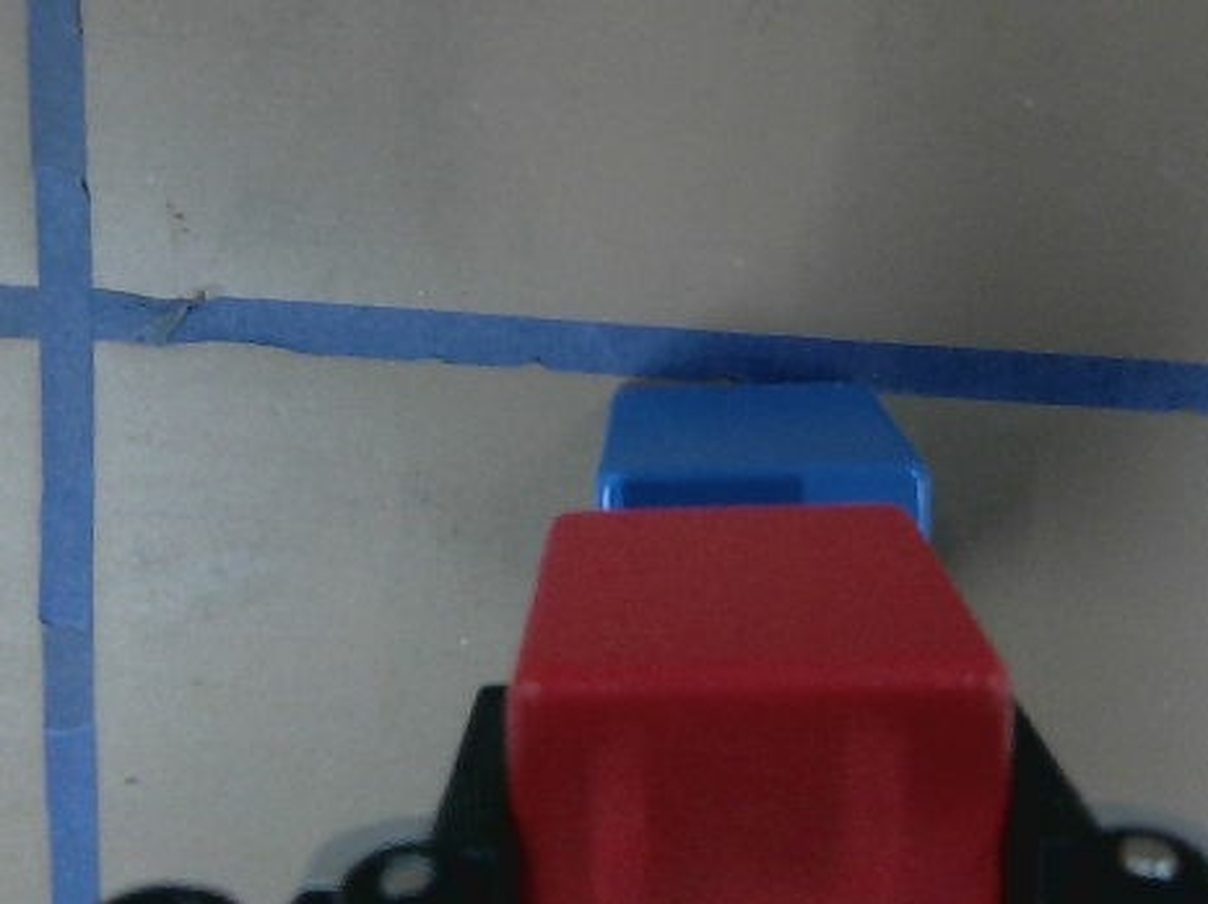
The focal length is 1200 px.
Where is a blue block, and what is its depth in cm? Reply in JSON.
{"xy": [762, 453], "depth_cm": 18.5}
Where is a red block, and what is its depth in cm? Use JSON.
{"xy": [762, 689], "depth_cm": 11.9}
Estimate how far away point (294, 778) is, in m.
0.240
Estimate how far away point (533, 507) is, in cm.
23.0
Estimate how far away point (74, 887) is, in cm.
24.5
